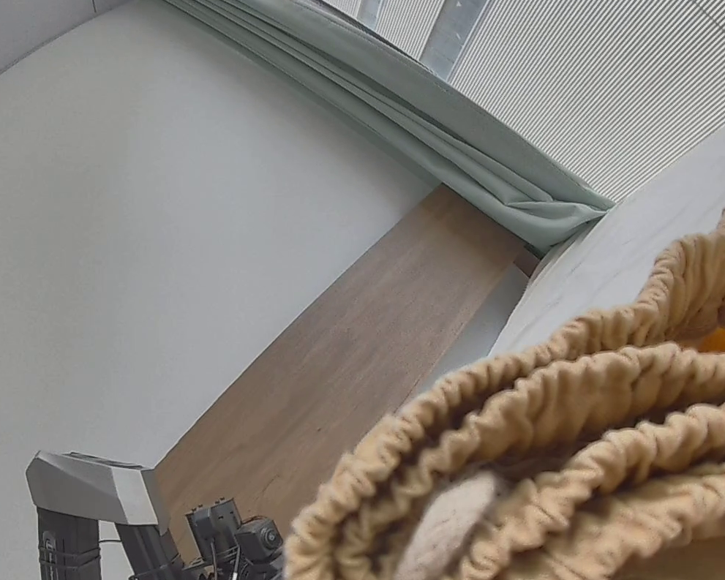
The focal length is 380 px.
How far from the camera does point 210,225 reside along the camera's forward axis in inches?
46.92

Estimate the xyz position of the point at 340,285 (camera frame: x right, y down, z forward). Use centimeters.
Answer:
(-6.6, -1.4, 114.5)

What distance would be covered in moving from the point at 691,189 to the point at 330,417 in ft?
3.25

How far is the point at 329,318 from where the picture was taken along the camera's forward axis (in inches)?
42.89

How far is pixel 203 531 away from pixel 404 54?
1.38 m

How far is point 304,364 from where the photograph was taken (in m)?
1.01

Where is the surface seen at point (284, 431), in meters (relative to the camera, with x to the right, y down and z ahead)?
(-0.206, 0.354, 0.922)

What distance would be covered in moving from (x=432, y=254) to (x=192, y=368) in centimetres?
81.2

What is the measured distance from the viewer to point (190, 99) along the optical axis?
4.686 ft

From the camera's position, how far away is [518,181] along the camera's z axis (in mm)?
1163

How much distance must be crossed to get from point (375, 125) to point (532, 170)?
576 millimetres

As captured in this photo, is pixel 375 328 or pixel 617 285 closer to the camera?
pixel 617 285

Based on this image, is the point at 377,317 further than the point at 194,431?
Yes

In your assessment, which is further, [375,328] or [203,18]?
[203,18]

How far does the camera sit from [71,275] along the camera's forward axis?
1.04 m

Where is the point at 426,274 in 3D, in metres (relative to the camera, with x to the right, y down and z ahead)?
(0.203, -0.051, 1.210)

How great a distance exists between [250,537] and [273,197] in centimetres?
113.0

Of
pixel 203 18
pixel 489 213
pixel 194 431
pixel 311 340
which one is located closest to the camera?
pixel 194 431

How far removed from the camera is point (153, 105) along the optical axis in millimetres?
1389

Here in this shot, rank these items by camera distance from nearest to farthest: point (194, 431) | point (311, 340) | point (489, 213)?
point (194, 431) < point (311, 340) < point (489, 213)

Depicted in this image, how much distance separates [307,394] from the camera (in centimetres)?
97.8

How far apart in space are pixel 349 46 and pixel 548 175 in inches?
32.04

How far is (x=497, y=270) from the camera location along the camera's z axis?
126.9 centimetres
